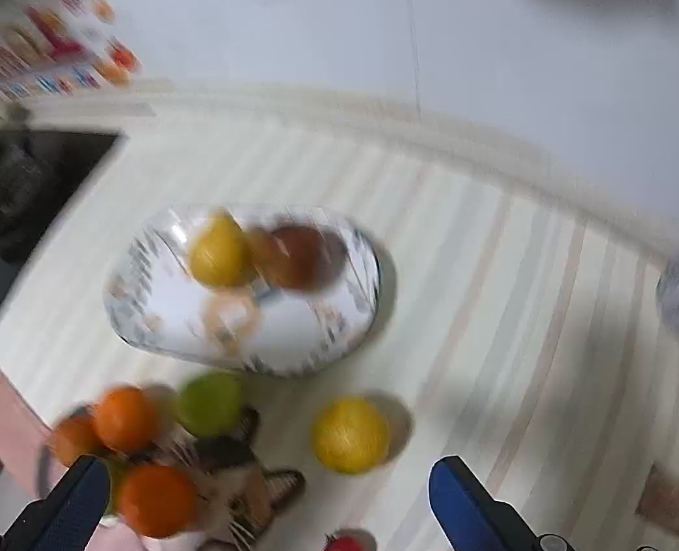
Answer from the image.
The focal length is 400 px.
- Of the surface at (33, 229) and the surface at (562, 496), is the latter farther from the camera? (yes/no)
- No
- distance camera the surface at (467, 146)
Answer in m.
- Somewhere near 0.396 metres.
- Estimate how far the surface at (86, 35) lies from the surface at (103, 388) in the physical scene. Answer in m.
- I get 0.542 metres.
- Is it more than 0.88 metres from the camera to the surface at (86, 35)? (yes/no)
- No
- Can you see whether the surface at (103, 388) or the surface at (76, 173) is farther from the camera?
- The surface at (76, 173) is more distant.
